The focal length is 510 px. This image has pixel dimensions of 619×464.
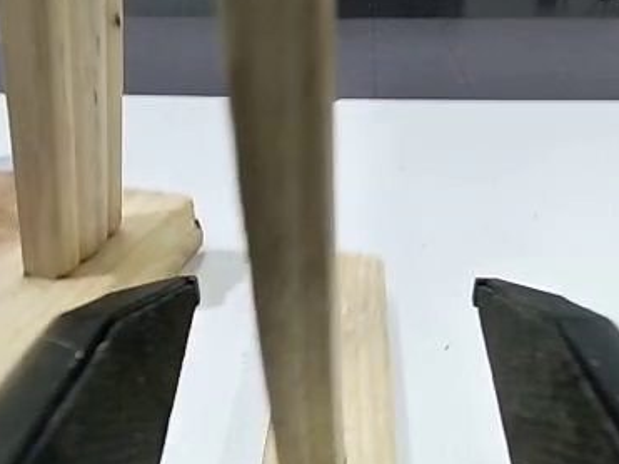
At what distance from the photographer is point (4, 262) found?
0.186 meters

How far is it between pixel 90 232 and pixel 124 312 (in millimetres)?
109

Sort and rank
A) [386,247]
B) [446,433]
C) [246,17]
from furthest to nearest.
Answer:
[386,247] > [446,433] > [246,17]

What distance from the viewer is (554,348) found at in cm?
6.5

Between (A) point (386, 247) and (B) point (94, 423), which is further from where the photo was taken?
(A) point (386, 247)

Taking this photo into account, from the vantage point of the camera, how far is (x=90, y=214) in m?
0.170

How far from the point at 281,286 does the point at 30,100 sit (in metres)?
0.120

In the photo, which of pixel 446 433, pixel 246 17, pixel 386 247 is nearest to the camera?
pixel 246 17

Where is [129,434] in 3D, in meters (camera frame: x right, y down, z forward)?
(-0.026, 0.029, 0.072)

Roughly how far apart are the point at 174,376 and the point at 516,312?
61 mm

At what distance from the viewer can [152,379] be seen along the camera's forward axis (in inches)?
3.22

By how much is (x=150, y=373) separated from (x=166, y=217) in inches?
4.98

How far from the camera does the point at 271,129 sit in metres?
0.050

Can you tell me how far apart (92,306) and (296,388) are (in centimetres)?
3.4

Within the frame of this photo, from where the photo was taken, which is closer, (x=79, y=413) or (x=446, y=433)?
(x=79, y=413)

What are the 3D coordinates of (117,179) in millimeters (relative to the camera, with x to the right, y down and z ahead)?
(-67, -18, 183)

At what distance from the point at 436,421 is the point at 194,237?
4.63 inches

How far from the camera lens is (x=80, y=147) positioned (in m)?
0.156

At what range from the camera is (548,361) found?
67mm

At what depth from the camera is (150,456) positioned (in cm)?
8.1

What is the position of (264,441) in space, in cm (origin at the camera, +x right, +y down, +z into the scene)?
(-1.3, 6.2, 14.8)

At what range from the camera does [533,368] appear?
72mm
